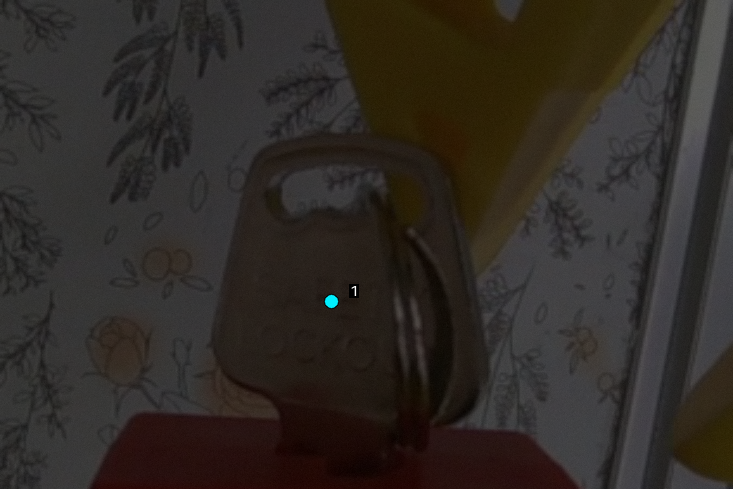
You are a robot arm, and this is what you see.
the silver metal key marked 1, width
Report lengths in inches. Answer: 0.9
